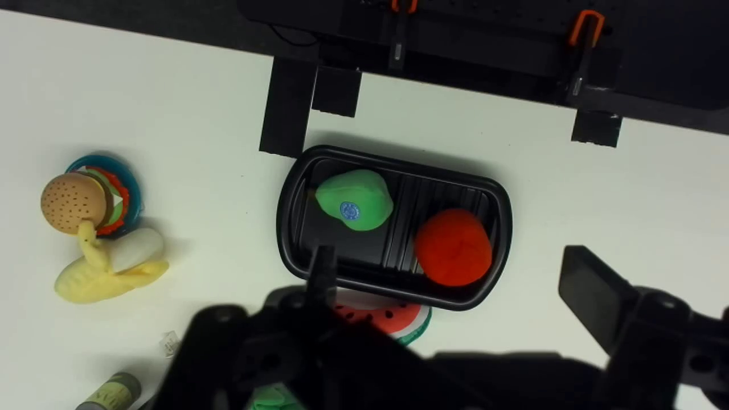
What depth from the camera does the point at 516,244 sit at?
0.487 m

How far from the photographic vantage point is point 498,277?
465 mm

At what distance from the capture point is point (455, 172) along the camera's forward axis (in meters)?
0.454

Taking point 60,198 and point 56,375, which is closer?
point 60,198

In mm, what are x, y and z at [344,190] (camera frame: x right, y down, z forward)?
(-22, -16, 427)

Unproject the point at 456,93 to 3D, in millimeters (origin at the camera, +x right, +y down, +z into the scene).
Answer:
(100, -125, 463)

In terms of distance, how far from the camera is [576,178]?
0.472 m

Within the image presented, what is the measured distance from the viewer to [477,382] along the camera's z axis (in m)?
0.085

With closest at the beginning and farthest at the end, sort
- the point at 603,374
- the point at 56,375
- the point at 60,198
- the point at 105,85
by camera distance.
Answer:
the point at 603,374
the point at 60,198
the point at 105,85
the point at 56,375

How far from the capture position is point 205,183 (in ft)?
1.615

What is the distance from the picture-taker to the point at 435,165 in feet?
1.563

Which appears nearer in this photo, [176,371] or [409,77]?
[176,371]

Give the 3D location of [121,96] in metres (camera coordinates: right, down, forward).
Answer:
(-0.281, -0.126, 0.481)

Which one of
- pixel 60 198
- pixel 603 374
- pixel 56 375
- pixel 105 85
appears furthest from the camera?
pixel 56 375

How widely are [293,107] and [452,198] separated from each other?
0.208m

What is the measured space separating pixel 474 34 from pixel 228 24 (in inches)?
35.12

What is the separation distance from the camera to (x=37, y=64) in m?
0.480

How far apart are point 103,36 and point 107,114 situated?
0.282 feet

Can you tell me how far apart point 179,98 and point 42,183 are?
0.200 m

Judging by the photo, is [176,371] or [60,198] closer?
[176,371]

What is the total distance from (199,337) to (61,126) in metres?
0.517

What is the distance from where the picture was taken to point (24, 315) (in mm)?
533

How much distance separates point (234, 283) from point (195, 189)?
12.3cm
